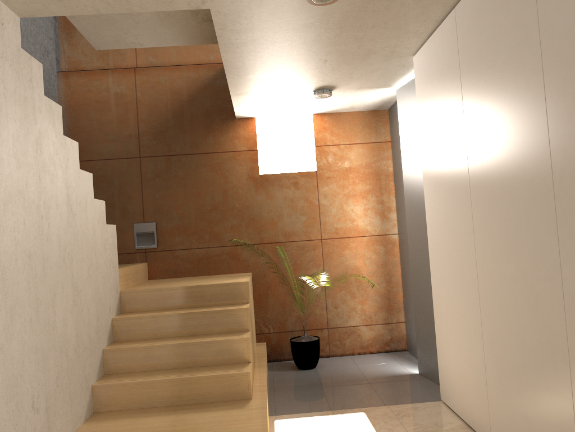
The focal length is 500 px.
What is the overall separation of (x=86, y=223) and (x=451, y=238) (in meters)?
2.42

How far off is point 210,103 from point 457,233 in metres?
3.09

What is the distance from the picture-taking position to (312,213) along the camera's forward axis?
5169mm

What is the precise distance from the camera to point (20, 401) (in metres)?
2.36

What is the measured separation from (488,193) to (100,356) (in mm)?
2758

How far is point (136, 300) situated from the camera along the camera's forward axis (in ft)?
13.4

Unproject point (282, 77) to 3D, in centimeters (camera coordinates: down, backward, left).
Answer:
(-109, -395, 4)

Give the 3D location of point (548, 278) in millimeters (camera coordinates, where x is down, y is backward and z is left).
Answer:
(260, -2088, -1093)

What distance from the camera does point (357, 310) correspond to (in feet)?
16.9

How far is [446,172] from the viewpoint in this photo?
314 centimetres

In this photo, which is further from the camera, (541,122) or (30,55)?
(30,55)

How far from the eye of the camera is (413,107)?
163 inches

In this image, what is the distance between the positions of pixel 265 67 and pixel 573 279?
254 centimetres

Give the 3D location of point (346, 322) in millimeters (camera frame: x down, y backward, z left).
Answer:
(1099, -5141, -612)

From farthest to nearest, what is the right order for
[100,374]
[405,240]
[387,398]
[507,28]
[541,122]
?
[405,240]
[387,398]
[100,374]
[507,28]
[541,122]

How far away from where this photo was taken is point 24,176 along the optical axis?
2558 millimetres

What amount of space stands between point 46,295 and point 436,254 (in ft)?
8.06

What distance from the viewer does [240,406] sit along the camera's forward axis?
320 centimetres

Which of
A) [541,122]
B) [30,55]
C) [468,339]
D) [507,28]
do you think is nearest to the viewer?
[541,122]

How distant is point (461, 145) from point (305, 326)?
254 cm

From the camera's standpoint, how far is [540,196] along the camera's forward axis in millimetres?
2104

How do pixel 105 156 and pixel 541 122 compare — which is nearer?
pixel 541 122

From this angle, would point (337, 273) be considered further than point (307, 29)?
Yes
